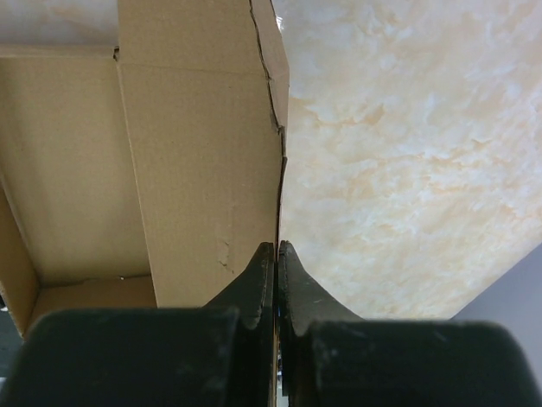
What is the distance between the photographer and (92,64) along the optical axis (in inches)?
7.98

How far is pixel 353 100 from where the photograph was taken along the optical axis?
0.273m

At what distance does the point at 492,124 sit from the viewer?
33.1 centimetres

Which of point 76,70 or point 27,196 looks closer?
point 76,70

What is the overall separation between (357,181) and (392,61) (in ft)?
0.375

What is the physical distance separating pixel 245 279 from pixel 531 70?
34.8 cm

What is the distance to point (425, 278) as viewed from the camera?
49.2cm

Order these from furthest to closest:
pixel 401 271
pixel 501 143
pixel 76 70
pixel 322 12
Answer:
1. pixel 401 271
2. pixel 501 143
3. pixel 322 12
4. pixel 76 70

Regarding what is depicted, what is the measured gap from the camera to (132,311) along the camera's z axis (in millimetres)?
34

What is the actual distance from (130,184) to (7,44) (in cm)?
10.6

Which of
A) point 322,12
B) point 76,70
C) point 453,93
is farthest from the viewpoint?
point 453,93

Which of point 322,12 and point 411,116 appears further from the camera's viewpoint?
point 411,116

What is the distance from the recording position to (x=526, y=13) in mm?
264

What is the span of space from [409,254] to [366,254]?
0.224 ft

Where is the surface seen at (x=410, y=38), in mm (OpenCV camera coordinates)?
(105, -125, 252)

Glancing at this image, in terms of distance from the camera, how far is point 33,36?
19.2cm

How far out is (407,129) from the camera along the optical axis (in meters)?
0.307

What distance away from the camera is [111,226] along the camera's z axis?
25.8 centimetres

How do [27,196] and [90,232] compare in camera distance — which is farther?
[90,232]

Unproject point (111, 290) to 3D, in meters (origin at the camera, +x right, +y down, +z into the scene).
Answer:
(-0.126, 0.069, 0.266)

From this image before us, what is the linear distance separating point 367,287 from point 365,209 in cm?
15.3

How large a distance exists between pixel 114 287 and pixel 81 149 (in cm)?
11.1

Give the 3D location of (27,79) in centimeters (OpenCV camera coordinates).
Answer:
(-14.4, -7.3, 19.9)
